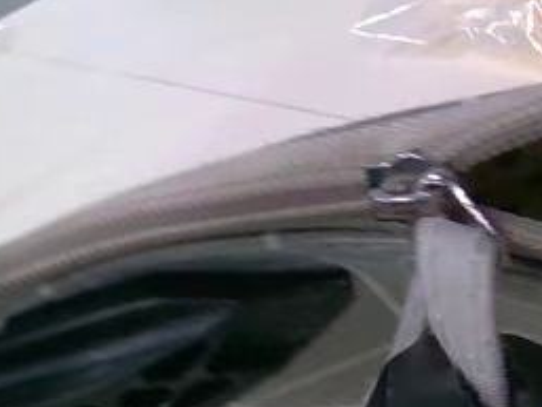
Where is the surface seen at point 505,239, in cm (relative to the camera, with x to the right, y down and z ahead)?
(2.5, 0.4, 8.9)

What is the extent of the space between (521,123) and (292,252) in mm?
37

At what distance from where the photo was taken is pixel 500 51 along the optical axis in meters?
0.400

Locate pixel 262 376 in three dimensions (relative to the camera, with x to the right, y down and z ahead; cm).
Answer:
(-0.1, 2.7, 12.9)

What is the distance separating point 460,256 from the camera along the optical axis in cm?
8.2

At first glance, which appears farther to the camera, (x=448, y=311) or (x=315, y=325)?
(x=315, y=325)

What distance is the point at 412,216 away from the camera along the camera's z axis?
90 mm

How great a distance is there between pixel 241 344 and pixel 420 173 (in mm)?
46

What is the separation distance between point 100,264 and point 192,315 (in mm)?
15

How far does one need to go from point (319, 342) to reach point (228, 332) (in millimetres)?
14

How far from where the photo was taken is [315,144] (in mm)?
103

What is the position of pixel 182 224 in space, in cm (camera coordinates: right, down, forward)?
(-1.1, 0.3, 11.4)

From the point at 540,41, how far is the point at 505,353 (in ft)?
1.117

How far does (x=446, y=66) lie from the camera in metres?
0.405

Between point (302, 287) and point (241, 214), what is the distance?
0.015m

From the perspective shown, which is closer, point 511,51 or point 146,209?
point 146,209

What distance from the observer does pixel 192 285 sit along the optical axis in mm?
121

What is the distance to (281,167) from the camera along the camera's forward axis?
105 millimetres

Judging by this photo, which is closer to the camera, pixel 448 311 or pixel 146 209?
pixel 448 311

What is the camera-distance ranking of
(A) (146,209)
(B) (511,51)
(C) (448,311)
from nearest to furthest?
(C) (448,311), (A) (146,209), (B) (511,51)

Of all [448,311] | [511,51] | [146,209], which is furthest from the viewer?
[511,51]

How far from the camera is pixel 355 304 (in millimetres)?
116

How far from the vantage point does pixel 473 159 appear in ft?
0.292
